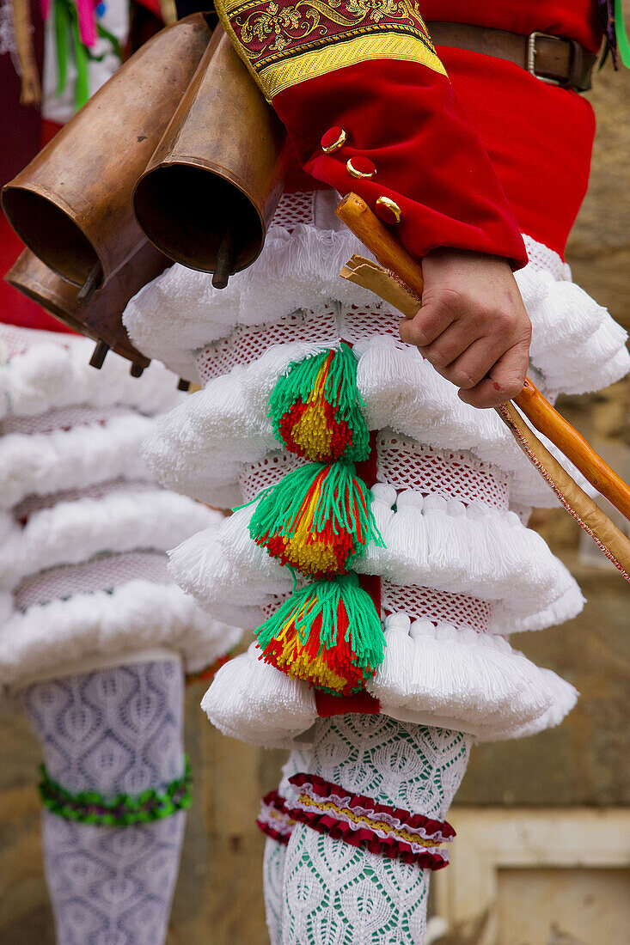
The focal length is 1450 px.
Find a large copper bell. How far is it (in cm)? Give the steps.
Position in the image: (215, 169)
Endpoints: (199, 267), (224, 33)
Size in pixels = sqrt((224 - 199)**2 + (267 - 33)**2) = 235 px
Physical size ~ 16.8 cm
Distance from the camera = focal length * physical size / size in pixels = 1450 * 16.8 / 235 = 103.7 cm
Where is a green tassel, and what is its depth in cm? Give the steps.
Position in the image: (316, 519)
Endpoints: (249, 529), (370, 510)
Size in pixels = sqrt((370 - 249)**2 + (529 - 510)**2) = 122 px
Physical size ~ 8.5 cm
Distance from the camera = focal length * physical size / size in pixels = 1450 * 8.5 / 122 = 101.0 cm
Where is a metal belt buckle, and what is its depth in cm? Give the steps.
Position in the image: (534, 57)
Endpoints: (527, 39), (571, 76)
Size in pixels = sqrt((571 - 527)**2 + (76 - 39)**2) = 57 px
Physical size ~ 4.5 cm
Distance from the camera = focal length * physical size / size in pixels = 1450 * 4.5 / 57 = 114.5 cm
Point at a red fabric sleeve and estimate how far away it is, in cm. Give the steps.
Position in the image: (406, 155)
Endpoints: (311, 79), (525, 252)
Size in pixels = sqrt((525 - 311)**2 + (252 - 79)**2) = 275 px
Physical size ~ 18.2 cm
Distance from the camera = focal length * physical size / size in pixels = 1450 * 18.2 / 275 = 96.0 cm
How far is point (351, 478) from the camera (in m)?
1.02
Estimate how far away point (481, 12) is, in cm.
108.1
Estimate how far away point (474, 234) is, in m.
0.94
